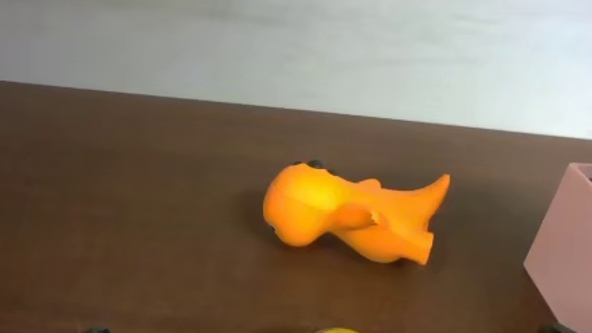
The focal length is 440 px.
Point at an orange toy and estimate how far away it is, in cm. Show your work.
Pixel: (376, 218)
Endpoints: (265, 203), (429, 220)
Apparent span = sqrt((429 - 265)**2 + (220 - 203)**2) = 165 px
True span ~ 13.0 cm
Depth = focal length * true span / apparent span = 440 * 13.0 / 165 = 34.7 cm
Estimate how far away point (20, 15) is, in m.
0.565
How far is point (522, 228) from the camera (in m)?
0.425
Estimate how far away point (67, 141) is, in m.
0.487
